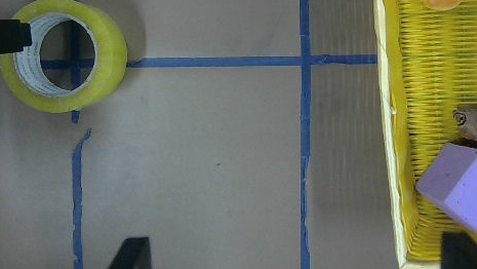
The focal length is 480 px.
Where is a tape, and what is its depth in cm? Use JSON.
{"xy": [22, 70], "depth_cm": 46.1}
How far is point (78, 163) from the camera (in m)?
0.504
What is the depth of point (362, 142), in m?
0.497
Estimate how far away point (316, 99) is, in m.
0.497
